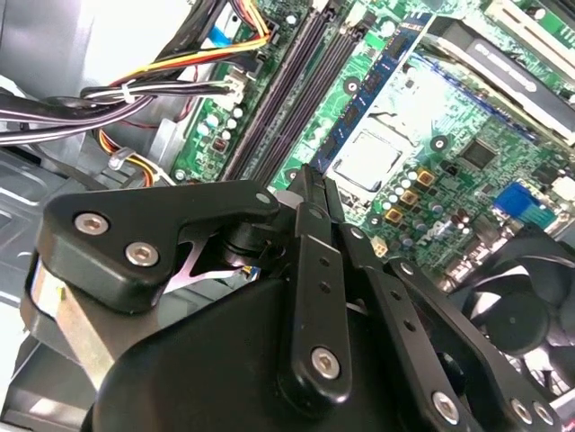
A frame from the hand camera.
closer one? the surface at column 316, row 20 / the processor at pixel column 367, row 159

The surface at column 316, row 20

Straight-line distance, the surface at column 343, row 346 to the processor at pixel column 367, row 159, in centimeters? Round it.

20 cm

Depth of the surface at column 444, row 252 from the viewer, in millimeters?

298 mm

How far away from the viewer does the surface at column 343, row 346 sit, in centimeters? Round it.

7 cm

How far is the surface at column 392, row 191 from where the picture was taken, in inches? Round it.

11 in

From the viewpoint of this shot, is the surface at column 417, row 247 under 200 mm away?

No

